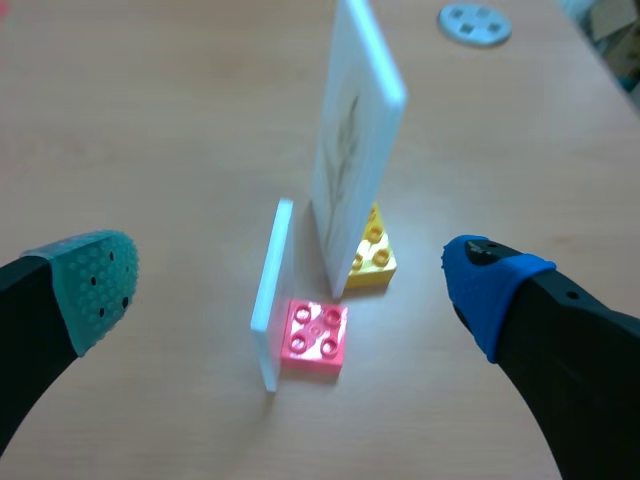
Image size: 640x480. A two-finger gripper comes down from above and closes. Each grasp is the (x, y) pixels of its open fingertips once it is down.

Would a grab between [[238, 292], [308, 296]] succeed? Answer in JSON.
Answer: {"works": true}

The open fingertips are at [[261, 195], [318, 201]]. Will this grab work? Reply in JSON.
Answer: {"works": false, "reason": "misses"}

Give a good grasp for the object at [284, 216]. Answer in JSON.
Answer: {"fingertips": [[240, 289], [307, 296]]}

